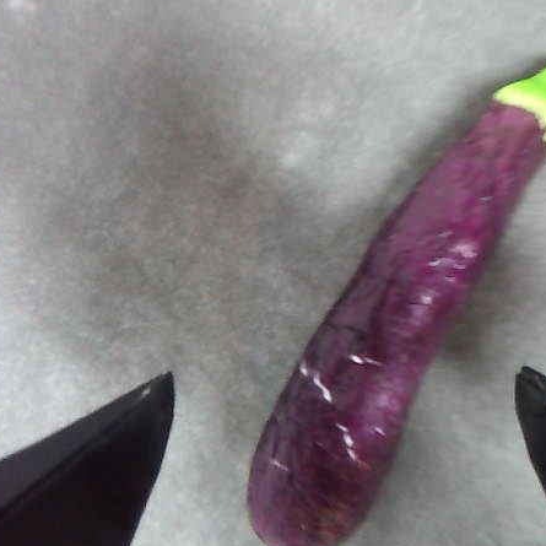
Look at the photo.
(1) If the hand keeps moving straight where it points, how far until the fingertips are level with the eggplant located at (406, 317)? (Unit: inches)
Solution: 1.3 inches.
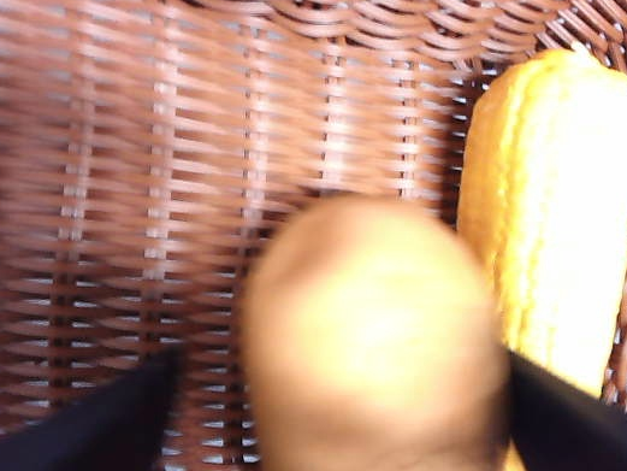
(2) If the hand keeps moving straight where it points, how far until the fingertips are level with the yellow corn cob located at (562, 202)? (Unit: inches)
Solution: 0.2 inches.
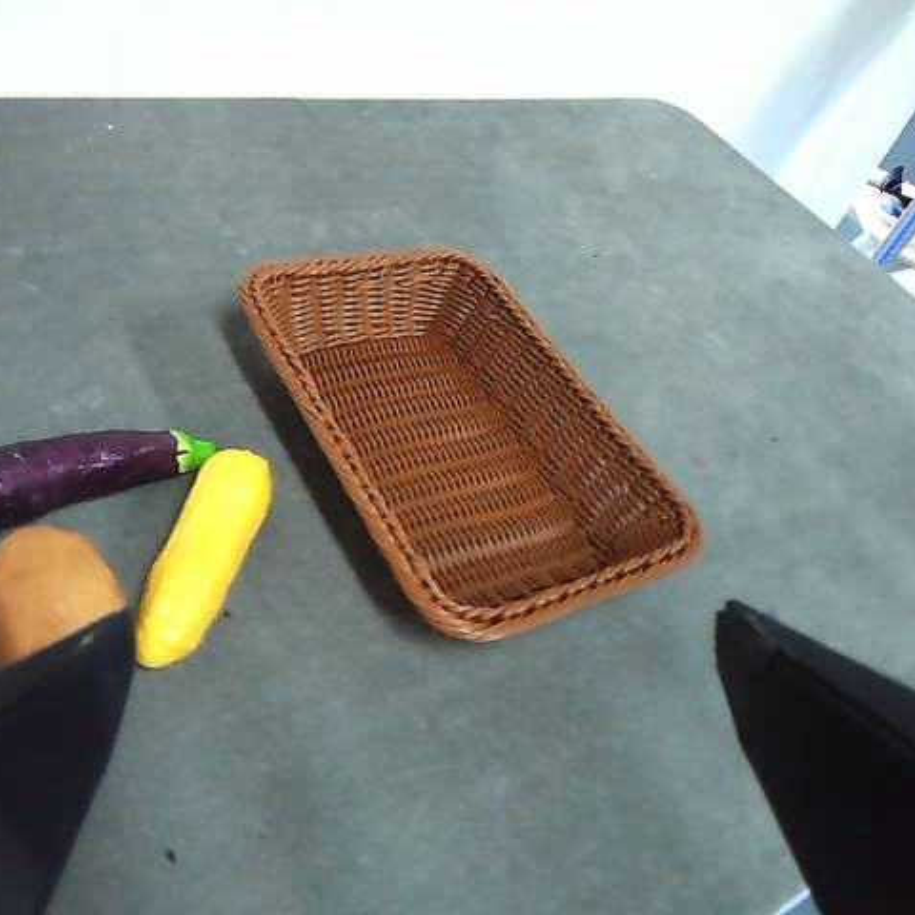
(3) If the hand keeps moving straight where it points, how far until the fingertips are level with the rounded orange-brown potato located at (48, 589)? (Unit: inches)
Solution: 8.4 inches.
